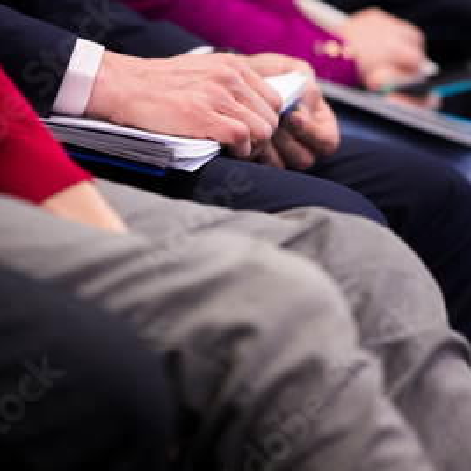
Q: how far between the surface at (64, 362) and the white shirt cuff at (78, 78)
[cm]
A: 33.2
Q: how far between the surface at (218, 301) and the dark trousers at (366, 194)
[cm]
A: 37.2
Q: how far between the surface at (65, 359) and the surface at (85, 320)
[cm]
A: 2.7
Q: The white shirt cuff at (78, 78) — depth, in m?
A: 1.124
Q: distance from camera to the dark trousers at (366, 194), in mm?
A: 1245
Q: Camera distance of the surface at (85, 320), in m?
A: 0.866
